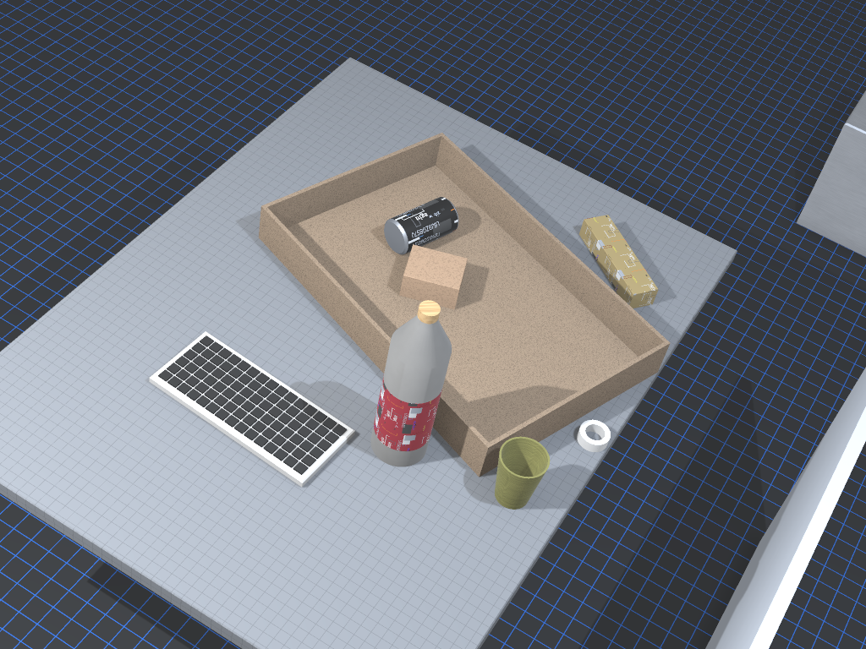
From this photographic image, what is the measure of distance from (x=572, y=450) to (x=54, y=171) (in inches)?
71.93

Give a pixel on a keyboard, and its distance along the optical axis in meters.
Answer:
(253, 407), 2.063 meters

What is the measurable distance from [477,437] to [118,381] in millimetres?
560

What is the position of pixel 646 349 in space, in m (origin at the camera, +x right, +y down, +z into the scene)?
(0.357, 0.042, 2.255)

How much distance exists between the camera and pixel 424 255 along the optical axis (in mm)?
2290

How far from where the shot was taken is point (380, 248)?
2357 millimetres

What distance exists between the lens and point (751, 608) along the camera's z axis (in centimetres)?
201.4

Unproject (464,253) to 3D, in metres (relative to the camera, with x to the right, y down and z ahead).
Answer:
(0.056, -0.126, 2.383)

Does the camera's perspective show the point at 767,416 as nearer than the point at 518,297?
No

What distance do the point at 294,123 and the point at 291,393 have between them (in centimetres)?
67.0

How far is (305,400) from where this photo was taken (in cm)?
209.1

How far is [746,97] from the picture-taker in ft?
13.37

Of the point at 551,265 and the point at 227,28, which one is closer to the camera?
the point at 551,265

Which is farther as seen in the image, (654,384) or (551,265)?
(654,384)

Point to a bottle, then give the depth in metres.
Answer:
[411, 388], 1.914 metres

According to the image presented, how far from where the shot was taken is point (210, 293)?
222.9 cm

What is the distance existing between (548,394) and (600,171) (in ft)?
5.43

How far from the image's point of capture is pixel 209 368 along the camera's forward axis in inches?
82.72

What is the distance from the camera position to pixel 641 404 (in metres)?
3.18
